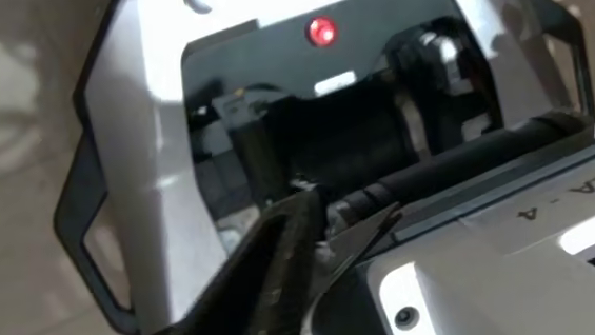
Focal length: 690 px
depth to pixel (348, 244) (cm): 31.7
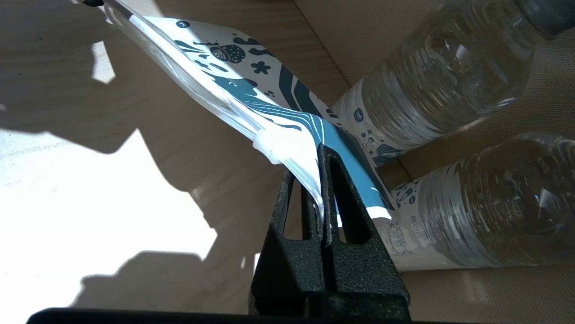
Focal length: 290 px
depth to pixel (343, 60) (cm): 31.8
